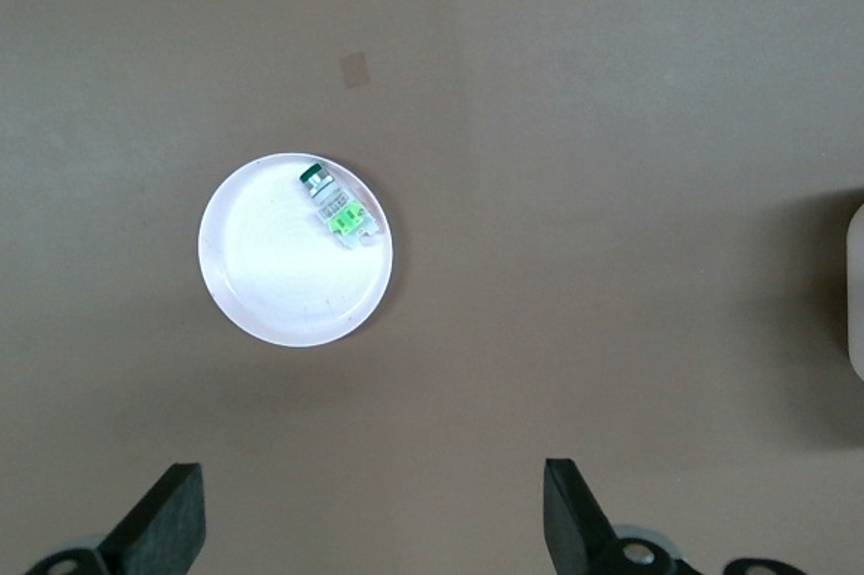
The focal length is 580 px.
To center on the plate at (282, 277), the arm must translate left.
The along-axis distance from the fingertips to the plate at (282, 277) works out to 15.8 in.
